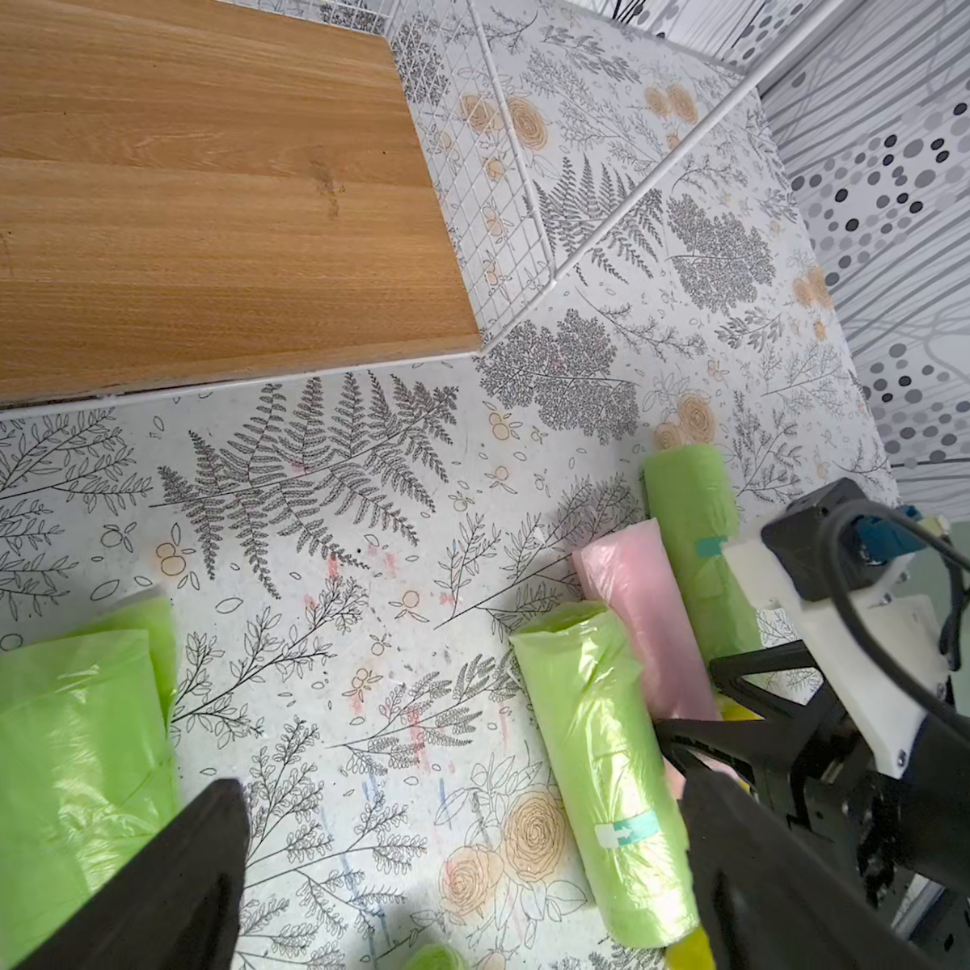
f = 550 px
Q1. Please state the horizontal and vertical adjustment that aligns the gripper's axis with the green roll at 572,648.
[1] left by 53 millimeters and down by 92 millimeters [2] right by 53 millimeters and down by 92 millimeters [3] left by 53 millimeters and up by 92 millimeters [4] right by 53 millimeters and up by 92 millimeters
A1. 2

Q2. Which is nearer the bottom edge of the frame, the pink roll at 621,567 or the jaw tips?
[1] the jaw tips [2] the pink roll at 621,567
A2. 1

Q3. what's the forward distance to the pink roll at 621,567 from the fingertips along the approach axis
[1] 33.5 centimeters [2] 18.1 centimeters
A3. 2

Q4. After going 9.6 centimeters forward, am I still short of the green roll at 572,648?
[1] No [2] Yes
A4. 2

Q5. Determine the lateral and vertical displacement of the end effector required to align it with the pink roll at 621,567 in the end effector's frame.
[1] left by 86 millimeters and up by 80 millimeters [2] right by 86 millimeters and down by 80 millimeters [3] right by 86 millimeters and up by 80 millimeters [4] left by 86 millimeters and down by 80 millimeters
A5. 2

